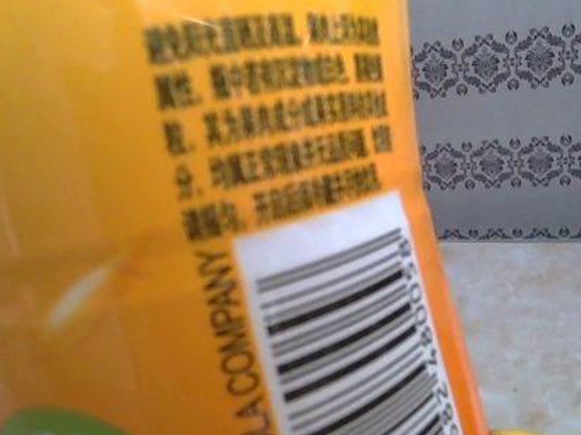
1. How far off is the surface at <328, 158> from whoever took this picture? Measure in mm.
Approximately 58 mm.
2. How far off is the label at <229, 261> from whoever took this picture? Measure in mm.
Approximately 53 mm.
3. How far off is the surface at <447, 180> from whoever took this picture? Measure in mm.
Approximately 743 mm.
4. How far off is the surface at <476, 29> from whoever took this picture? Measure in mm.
Approximately 632 mm.
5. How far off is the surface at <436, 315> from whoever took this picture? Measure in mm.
Approximately 66 mm.
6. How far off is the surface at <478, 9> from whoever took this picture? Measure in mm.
Approximately 620 mm.
